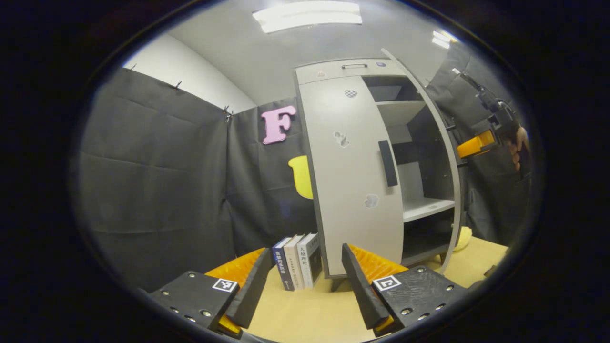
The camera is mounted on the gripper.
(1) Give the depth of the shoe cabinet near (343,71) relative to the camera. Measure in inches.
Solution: Roughly 19.4 in
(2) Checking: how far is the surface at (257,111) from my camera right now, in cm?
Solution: Roughly 127.0 cm
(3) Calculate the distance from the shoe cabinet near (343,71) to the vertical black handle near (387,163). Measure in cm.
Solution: Roughly 47.5 cm
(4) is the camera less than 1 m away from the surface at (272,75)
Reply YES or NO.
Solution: NO
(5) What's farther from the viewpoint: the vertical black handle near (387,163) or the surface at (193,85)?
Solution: The surface at (193,85)
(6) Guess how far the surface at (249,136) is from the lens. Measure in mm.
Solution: Roughly 1203 mm
